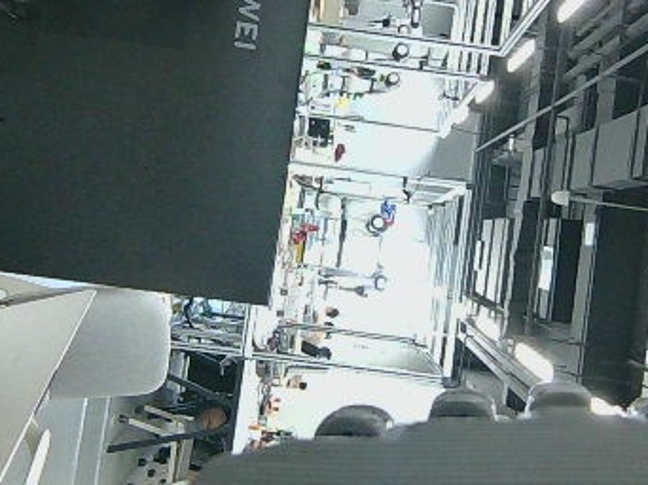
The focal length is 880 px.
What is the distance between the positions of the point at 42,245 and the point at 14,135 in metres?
0.10

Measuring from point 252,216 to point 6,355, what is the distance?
1.166ft

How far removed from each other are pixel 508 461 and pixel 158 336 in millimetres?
1401

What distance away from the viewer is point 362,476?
0.10 m

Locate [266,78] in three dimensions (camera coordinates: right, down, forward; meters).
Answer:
(-0.048, -0.136, 0.729)

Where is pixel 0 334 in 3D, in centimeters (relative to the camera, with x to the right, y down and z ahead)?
(-34.0, 9.6, 96.4)

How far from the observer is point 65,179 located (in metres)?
0.75

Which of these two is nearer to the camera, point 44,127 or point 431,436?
point 431,436

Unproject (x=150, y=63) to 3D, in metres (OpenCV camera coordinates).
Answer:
(-0.144, -0.149, 0.735)

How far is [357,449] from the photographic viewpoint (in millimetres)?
110

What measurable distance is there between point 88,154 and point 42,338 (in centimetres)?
27.8

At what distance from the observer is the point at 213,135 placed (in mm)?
734

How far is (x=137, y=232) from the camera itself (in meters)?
0.74

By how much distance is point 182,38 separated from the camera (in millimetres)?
732

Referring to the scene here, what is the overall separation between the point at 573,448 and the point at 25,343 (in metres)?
0.90

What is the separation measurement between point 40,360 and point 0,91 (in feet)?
0.96

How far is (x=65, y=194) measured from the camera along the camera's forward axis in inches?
29.47

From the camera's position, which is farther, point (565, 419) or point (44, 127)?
point (44, 127)

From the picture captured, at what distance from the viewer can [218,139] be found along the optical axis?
2.407 ft

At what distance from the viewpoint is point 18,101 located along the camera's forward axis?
747mm
